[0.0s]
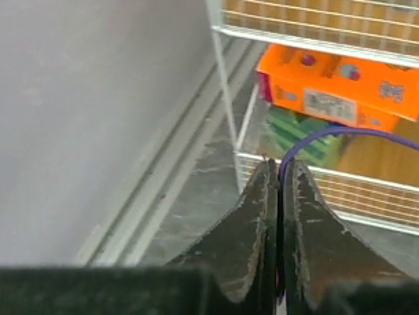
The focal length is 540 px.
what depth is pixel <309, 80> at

0.470 meters

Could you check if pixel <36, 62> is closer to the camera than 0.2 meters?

no

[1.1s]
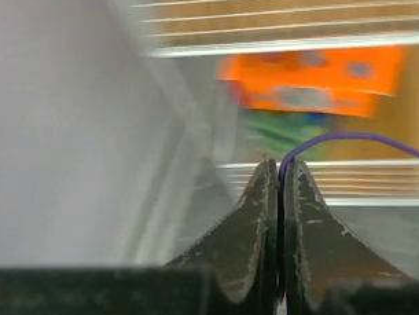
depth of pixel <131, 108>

0.590 meters

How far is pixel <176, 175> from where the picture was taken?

0.607 meters

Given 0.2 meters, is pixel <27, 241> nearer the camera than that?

no

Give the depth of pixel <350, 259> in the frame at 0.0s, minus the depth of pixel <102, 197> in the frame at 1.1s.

-0.486 meters

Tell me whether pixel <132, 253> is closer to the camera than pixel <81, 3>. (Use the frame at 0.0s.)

no

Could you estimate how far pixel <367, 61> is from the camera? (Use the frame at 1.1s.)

0.444 meters

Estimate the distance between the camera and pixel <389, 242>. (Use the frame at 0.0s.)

0.507 meters

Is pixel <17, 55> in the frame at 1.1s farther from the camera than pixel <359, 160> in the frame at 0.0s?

no

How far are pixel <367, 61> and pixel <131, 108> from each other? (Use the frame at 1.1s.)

0.263 meters

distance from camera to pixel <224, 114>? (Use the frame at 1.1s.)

0.573 meters

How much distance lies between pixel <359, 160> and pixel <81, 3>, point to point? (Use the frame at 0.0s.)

0.303 meters

